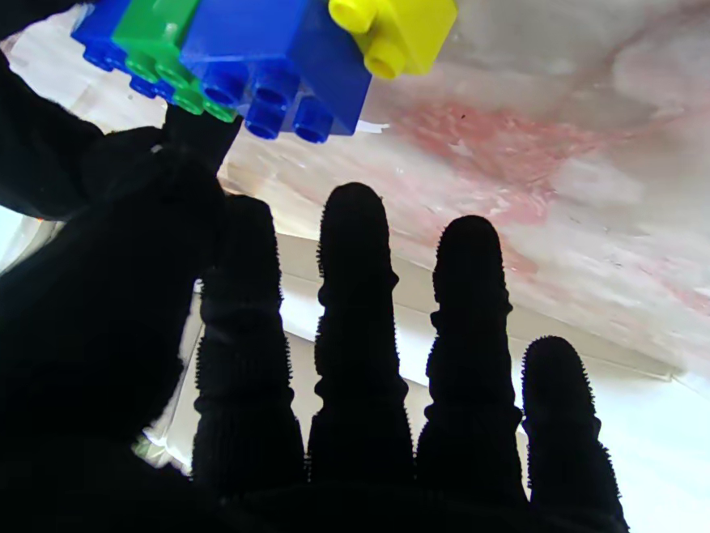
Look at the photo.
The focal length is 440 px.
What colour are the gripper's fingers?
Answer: Black
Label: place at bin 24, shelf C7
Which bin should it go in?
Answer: Bin 24
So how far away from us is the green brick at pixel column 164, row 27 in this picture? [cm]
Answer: Roughly 11.2 centimetres.
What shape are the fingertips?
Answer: Rounded
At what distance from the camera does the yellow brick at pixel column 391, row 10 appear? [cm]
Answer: Roughly 9.1 centimetres.
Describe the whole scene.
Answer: A dark, ribbed hand with several fingers reaches across the view, mostly in silhouette. Blue, green and yellow toy bricks sit at the top, near a pale surface with reddish patches. The background below is bright and whitish.
